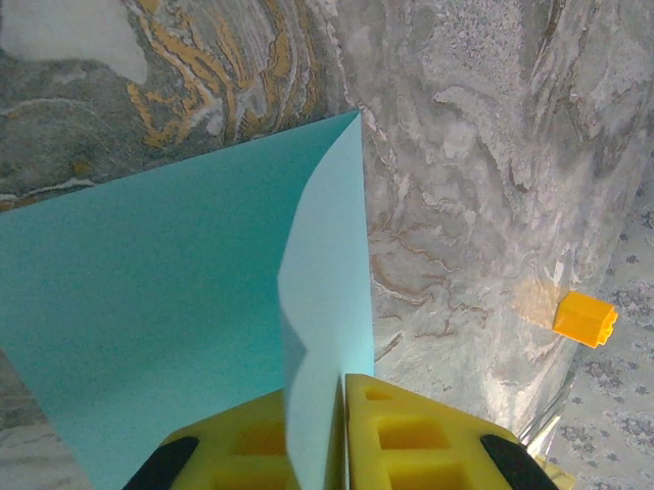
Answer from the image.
Query: Robot, how far are your fingertips from the sheet seen at [153, 306]?
Result: roughly 4.6 cm
